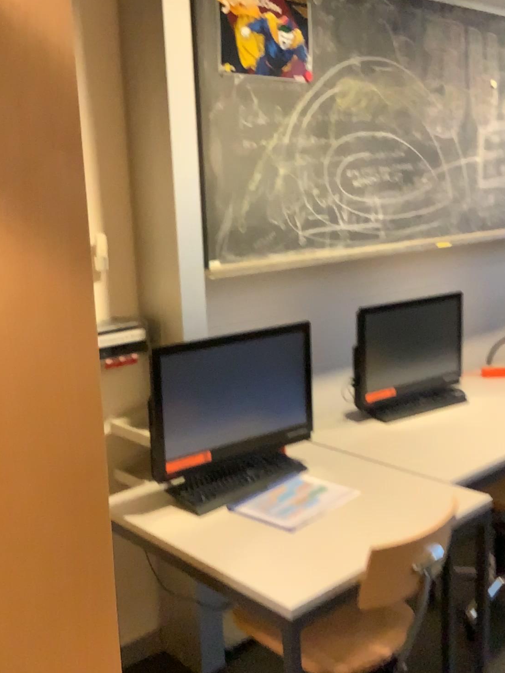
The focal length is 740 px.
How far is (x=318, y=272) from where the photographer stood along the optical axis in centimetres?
311

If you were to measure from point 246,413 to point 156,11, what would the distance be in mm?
1263

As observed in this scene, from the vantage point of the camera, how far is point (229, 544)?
187 centimetres

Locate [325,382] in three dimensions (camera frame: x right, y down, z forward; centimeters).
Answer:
(31, 20, 319)

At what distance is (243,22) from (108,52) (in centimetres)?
47

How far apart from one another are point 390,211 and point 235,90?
924mm

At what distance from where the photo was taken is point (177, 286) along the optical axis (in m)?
2.36

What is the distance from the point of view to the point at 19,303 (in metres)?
1.12

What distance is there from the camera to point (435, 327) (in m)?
2.97

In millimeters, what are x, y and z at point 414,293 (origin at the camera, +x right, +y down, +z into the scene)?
(772, -207, 3540)

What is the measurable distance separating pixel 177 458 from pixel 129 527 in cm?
24

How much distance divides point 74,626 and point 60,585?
0.09 meters

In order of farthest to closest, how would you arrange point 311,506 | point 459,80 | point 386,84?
point 459,80 > point 386,84 > point 311,506

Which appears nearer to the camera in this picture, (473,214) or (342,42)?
(342,42)

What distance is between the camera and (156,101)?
226cm

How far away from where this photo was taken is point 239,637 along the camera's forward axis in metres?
2.68

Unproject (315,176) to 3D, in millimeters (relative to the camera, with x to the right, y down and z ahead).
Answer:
(230, -587, 2690)

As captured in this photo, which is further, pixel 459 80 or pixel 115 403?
pixel 459 80

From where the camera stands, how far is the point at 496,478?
2.81 metres

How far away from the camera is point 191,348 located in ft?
7.07

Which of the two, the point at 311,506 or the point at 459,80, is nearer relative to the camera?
the point at 311,506

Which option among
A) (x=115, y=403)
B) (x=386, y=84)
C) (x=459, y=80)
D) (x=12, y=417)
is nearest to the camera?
(x=12, y=417)

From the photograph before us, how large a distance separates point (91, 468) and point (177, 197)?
1.22 m
